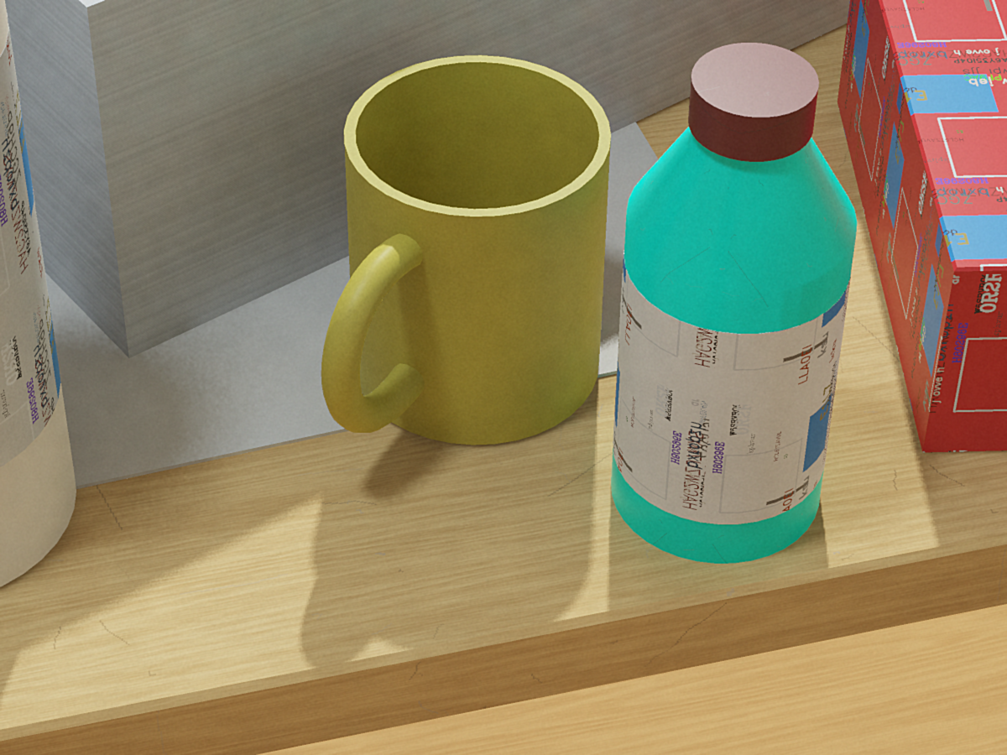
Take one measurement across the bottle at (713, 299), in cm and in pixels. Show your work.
Physical size: about 5.6 cm
Opposite edges: (622, 288), (844, 317)
Size in pixels = sqrt((844 - 622)^2 + (317 - 288)^2) = 224 px
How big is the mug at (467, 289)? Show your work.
Physical size: about 10.7 cm
Opposite edges: (452, 442), (490, 56)
Size in pixels = sqrt((490 - 452)^2 + (442 - 56)^2) = 388 px
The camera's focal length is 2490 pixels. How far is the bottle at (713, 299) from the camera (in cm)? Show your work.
Distance from the camera = focal length * physical size / size in pixels = 2490 * 5.6 / 224 = 62.2 cm
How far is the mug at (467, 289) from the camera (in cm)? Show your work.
Distance from the camera = focal length * physical size / size in pixels = 2490 * 10.7 / 388 = 68.7 cm
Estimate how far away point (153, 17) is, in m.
0.65
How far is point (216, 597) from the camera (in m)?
0.65
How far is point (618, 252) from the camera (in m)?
0.75
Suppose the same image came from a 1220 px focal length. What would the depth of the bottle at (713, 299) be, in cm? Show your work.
Distance from the camera = focal length * physical size / size in pixels = 1220 * 5.6 / 224 = 30.5 cm
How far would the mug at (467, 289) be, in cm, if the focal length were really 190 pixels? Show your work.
Distance from the camera = focal length * physical size / size in pixels = 190 * 10.7 / 388 = 5.2 cm
